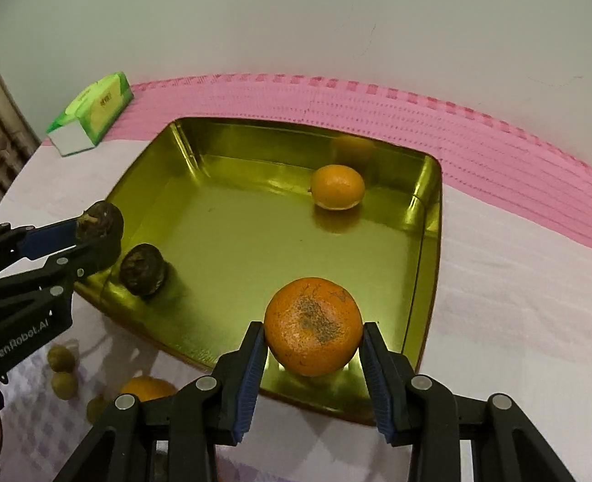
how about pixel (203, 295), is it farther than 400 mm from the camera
No
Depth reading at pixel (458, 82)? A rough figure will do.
263 mm
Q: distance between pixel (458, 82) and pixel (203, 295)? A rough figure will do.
360 mm
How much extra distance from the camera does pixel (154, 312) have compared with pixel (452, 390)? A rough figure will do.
46 mm
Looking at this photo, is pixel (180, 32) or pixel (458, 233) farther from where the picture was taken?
Pixel (180, 32)
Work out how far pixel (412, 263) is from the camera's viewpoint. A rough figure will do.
188 mm
